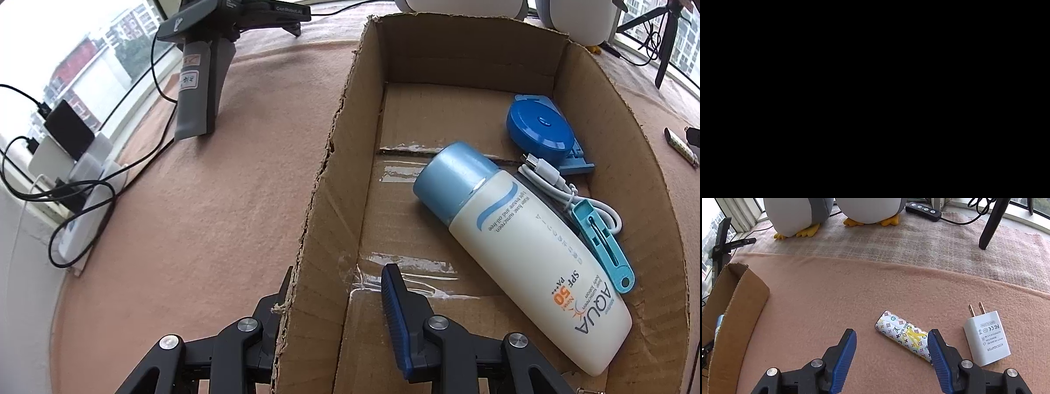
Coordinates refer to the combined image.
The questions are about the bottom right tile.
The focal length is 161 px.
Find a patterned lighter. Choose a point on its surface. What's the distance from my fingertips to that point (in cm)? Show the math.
Where the fingertips would meet: pixel (892, 335), depth ≈ 12.9 cm
Patterned lighter: pixel (904, 335), depth ≈ 14.8 cm
Forward = object depth - fingertip depth = 14.8 - 12.9 = 1.9 cm
Right of the fingertips ≈ 1.1 cm
Down from the fingertips ≈ 0.5 cm
Straight-line distance = √(forward² + right² + down²) = √(1.9² + 1.1² + 0.5²) = 2.3 cm
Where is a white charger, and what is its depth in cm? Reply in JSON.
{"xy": [987, 339], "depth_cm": 12.0}
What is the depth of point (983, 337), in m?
0.122
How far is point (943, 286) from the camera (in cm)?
18.1
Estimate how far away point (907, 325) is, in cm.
15.3
